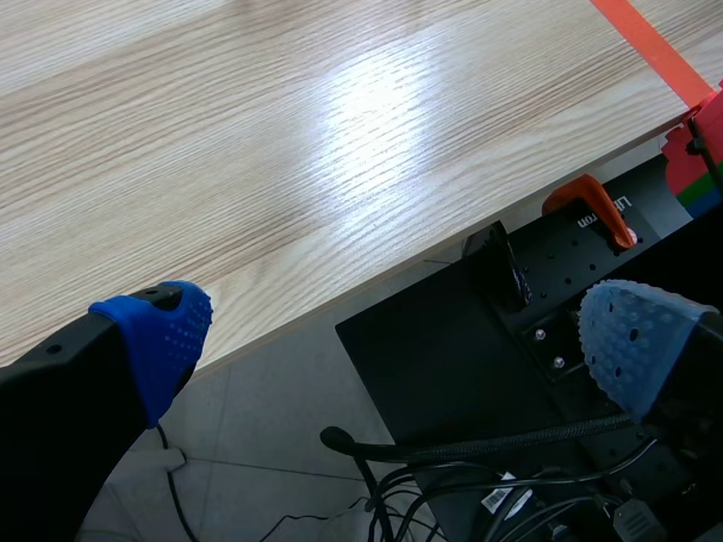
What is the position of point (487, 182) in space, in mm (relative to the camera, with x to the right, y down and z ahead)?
(68, -47, 253)

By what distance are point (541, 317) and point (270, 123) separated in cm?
31.8

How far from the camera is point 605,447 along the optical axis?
0.41 m

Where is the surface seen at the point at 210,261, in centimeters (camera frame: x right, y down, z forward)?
(-7.8, -0.5, 24.0)

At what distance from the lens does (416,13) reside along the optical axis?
11.43 inches

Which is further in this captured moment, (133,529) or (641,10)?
(133,529)

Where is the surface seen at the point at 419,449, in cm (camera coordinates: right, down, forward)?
(5.1, 15.6, 40.3)

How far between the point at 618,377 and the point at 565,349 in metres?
0.37

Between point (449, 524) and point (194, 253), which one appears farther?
point (449, 524)

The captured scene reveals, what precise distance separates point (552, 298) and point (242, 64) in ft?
1.13

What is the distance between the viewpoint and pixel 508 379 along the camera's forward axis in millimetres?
439

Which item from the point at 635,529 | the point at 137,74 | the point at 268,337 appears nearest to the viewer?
the point at 268,337

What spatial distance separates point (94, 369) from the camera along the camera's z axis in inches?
2.96

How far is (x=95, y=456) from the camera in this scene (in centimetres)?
7.6

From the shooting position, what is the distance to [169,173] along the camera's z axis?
0.843 feet

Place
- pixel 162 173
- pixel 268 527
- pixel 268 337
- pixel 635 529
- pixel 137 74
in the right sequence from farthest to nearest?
pixel 268 527 > pixel 635 529 > pixel 137 74 > pixel 162 173 > pixel 268 337

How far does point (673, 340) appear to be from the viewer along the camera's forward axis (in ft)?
0.28

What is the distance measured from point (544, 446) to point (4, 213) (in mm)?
427

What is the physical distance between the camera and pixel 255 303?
233 millimetres

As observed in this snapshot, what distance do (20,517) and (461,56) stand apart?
0.29 meters

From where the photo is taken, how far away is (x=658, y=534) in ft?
1.19

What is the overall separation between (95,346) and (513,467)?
39.8cm
